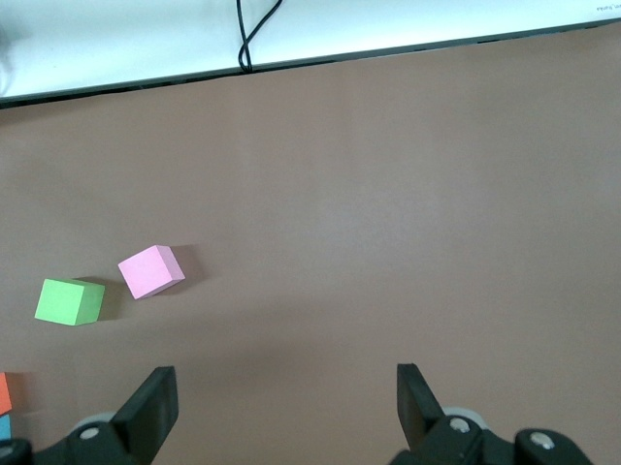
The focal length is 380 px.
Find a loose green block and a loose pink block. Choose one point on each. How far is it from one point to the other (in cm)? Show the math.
Loose green block: pixel (70, 301), depth ≈ 54.7 cm
Loose pink block: pixel (150, 272), depth ≈ 55.0 cm
Difference in the image plane ≈ 12.5 cm
Depth difference = 55.0 - 54.7 = 0.3 cm
Total distance = √(difference in the image plane² + depth difference²) = √(12.5² + 0.3²) = 12.5 cm
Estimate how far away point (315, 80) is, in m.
0.636
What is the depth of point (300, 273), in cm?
61.0
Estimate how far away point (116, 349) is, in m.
0.600
